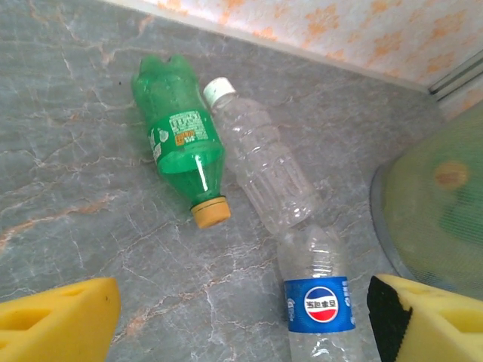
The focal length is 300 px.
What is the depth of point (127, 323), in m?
0.223
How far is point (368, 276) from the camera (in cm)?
33.7
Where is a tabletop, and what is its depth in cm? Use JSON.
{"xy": [83, 219], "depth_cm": 23.9}
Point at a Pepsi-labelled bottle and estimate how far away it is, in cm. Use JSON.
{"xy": [316, 302], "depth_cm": 23.7}
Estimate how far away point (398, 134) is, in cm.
47.6
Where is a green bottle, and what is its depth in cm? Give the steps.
Position in the image: (182, 147)
Edges: (152, 151), (214, 128)
Span in pixels = sqrt((214 - 152)**2 + (151 - 128)**2) = 66 px
True span ~ 5.6 cm
Distance = focal length * true span / span in pixels = 300 * 5.6 / 66 = 25.5 cm
